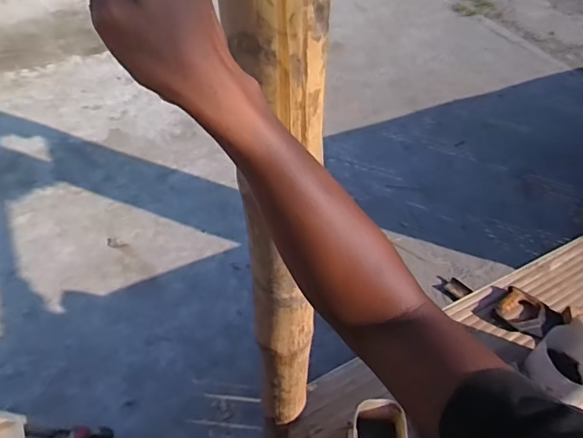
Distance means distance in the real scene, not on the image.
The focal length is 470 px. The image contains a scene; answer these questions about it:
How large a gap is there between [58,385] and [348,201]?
208.4 centimetres

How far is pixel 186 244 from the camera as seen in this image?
2.477m

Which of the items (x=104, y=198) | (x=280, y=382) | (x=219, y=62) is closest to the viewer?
(x=219, y=62)

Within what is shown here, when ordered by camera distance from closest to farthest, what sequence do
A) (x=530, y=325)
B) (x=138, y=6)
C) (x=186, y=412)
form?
(x=138, y=6)
(x=530, y=325)
(x=186, y=412)

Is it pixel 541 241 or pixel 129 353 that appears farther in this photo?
pixel 541 241

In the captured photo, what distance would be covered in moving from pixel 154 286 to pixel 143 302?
0.121 metres

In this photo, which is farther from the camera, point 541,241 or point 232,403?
point 541,241

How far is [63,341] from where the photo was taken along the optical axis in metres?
2.168

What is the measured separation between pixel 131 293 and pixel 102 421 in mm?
627

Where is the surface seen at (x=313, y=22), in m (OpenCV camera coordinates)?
(0.020, -0.172, 0.412)

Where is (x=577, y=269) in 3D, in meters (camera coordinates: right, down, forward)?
(0.913, 0.162, 1.438)

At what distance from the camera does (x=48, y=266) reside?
7.986ft

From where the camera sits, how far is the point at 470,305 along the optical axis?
132.4cm

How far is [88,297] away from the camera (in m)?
2.295

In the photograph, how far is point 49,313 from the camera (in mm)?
2250

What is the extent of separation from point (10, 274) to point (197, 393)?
1.212 metres

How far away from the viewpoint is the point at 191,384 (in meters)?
1.967

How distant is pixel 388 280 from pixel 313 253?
2.47 inches

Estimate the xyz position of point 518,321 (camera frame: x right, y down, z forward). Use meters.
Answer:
(0.640, 0.289, 1.282)

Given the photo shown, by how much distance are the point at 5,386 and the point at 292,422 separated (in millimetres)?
1503

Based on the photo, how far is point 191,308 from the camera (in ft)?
7.164

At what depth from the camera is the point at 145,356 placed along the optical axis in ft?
6.908

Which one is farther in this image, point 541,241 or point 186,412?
point 541,241
